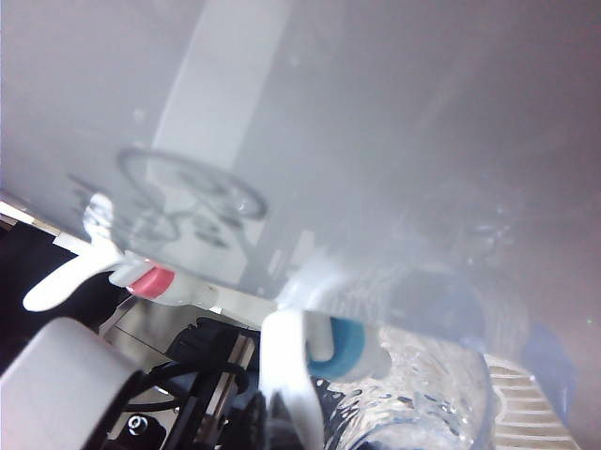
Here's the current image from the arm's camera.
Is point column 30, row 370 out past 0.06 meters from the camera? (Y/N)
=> Y.
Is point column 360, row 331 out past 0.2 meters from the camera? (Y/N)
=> N.
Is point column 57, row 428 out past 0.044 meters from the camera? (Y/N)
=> Y.
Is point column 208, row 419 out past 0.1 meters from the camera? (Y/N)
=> Y.
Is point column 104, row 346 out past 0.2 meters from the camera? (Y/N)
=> N.
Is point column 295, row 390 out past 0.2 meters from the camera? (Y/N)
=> N.
